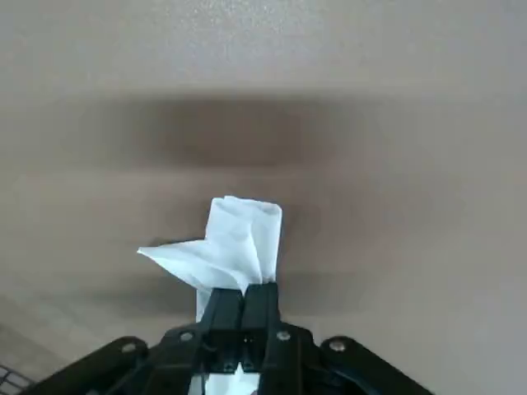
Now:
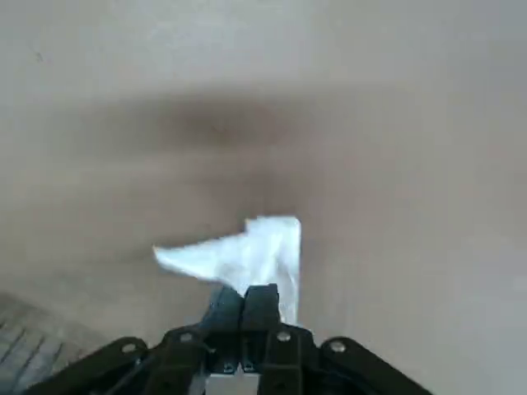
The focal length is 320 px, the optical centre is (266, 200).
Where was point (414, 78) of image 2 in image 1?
[484, 14]
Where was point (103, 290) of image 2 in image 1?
[10, 267]
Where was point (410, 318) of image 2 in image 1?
[422, 366]
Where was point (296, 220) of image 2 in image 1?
[279, 208]
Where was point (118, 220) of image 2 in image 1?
[33, 172]
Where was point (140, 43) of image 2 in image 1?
out of view
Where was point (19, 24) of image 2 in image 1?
out of view
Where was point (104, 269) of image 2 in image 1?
[11, 239]
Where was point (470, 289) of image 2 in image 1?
[512, 341]
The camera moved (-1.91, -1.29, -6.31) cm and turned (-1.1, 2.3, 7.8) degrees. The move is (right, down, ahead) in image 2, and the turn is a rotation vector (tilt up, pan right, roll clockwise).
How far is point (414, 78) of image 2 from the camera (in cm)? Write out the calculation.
Same point in image 1: (484, 14)
Lens distortion: small
With the camera's turn undone = (484, 14) rotated by (1.1, -2.3, -7.8) degrees = (441, -16)
Disparity in y = -16 - 78 = -94 px
Pixels from centre = -16 - 200 = -216 px
Depth = (focal length × move down - pixels from centre × move ahead) / disparity = (320 × (-1.29) - (-216) × (-6.31)) / (-94) = (-412.8 - 1362.96) / (-94) = -1775.76 / (-94) = 18.9 cm
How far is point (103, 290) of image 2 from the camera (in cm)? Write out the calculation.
Same point in image 1: (10, 267)
Lens distortion: small
With the camera's turn undone = (10, 267) rotated by (1.1, -2.3, -7.8) degrees = (1, 299)
Disparity in x = 1 - 103 = -102 px
Pixels from centre = 1 - 266 = -265 px
Depth = (focal length × move right - pixels from centre × move ahead) / disparity = (320 × (-1.91) - (-265) × (-6.31)) / (-102) = (-611.2 - 1672.15) / (-102) = -2283.35 / (-102) = 22.4 cm
